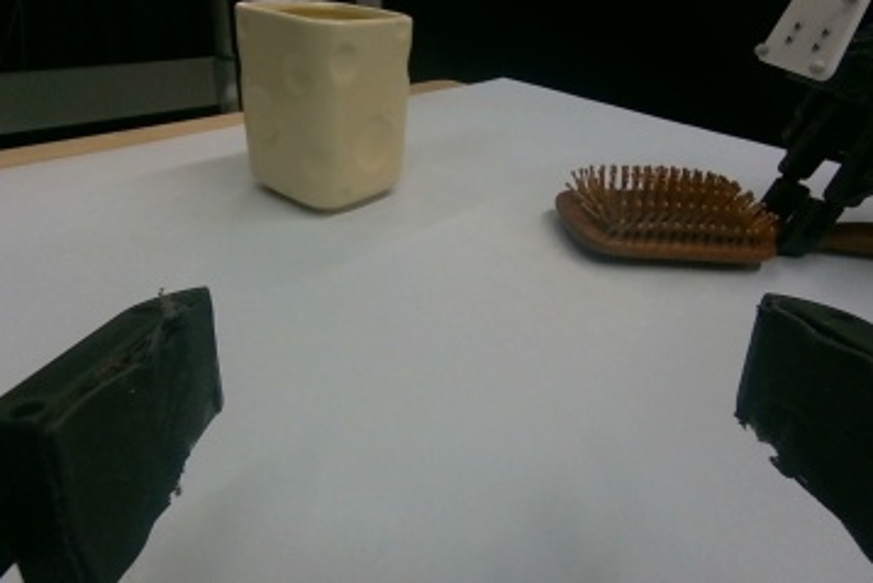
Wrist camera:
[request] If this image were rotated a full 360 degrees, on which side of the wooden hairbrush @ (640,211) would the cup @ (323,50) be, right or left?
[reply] left
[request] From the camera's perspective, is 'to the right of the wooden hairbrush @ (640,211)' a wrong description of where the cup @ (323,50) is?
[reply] yes
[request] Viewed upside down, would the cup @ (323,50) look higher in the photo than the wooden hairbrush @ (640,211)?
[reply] no
